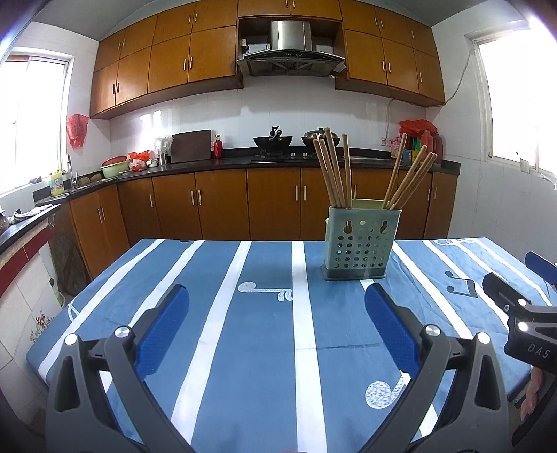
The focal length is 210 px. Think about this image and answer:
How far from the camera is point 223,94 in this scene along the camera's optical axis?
67.79 inches

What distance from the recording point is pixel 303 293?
361mm

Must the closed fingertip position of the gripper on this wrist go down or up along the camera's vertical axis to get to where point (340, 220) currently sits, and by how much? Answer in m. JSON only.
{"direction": "up", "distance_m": 0.047}

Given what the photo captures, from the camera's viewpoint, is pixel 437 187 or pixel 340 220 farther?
pixel 437 187

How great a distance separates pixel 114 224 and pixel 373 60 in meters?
2.612

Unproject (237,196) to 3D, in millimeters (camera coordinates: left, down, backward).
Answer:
(285, -220, -1506)

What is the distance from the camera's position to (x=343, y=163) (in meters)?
1.433

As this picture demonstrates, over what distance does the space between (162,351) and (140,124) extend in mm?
2503

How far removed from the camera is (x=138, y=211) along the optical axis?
4.981 ft

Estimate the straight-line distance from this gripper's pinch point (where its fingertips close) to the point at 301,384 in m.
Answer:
0.161

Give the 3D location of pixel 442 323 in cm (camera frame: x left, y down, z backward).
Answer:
(-27.0, 15.7, -24.5)

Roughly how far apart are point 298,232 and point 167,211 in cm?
104.4

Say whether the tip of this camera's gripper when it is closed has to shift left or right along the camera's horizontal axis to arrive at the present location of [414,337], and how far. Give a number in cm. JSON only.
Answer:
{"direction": "right", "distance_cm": 5.4}

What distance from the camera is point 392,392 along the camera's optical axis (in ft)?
0.540

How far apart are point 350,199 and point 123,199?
1.849 m

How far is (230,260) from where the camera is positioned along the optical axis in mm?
469

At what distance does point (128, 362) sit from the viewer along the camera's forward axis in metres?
0.049

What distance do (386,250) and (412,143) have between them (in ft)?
6.669

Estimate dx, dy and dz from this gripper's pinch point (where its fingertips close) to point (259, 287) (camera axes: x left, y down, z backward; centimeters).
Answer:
(3.3, 7.4, -24.8)

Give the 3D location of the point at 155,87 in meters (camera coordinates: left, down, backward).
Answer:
(1.059, -1.206, -1.333)

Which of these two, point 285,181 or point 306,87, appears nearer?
point 285,181

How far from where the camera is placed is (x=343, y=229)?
1.155 ft

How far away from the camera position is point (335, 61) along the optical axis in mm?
1276

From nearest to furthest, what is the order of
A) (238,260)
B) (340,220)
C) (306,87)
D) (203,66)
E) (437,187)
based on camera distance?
(340,220) → (238,260) → (203,66) → (437,187) → (306,87)

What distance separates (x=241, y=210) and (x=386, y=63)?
6.010 feet

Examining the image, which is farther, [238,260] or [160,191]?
[160,191]

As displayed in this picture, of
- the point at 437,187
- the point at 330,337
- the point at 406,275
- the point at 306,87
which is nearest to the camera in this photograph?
the point at 330,337
